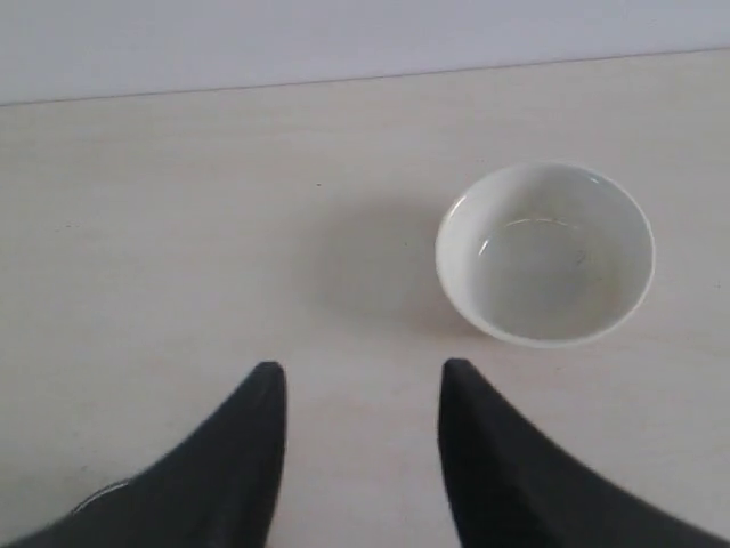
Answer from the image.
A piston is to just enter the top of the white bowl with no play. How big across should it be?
~0.116 meters
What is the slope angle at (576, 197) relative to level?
~63 deg
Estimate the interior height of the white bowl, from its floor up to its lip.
~0.056 meters
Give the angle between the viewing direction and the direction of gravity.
~29 deg
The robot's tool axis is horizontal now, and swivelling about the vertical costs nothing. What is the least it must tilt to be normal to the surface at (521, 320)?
~89 deg
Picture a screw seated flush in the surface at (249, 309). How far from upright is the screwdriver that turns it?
~0 deg
